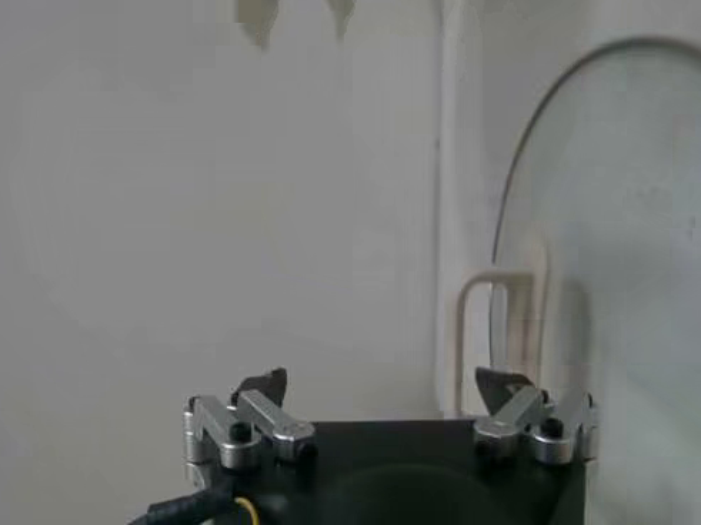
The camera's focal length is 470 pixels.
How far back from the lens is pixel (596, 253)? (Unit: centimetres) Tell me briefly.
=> Along the camera's viewing axis, pixel (596, 253) is 23.1 centimeters out.
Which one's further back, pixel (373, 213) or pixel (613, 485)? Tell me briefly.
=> Checking pixel (373, 213) against pixel (613, 485), the farther from the camera turns out to be pixel (373, 213).
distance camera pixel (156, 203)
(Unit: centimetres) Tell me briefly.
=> In camera coordinates, pixel (156, 203) has a depth of 65.6 centimeters.
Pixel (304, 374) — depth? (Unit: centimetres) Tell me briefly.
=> Looking through the camera, pixel (304, 374) is about 69.0 centimeters away.
